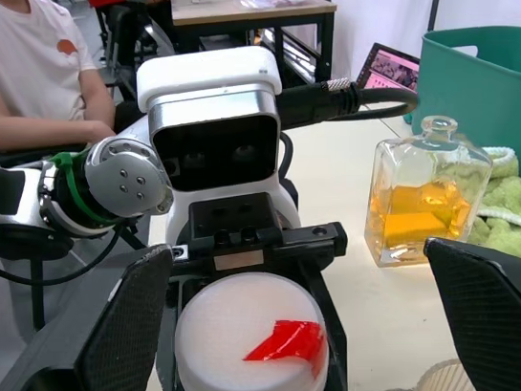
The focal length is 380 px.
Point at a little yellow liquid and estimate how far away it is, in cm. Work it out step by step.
Pixel: (407, 215)
Edges: (366, 227), (466, 219)
Size in pixels = sqrt((466 - 366)^2 + (227 - 219)^2) = 100 px
Actual size ≈ 9.3 cm
Distance from the camera = focal length * actual size / size in pixels = 380 * 9.3 / 100 = 35.3 cm
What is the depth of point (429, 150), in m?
0.330
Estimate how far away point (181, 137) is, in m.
0.119
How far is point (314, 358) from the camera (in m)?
0.090
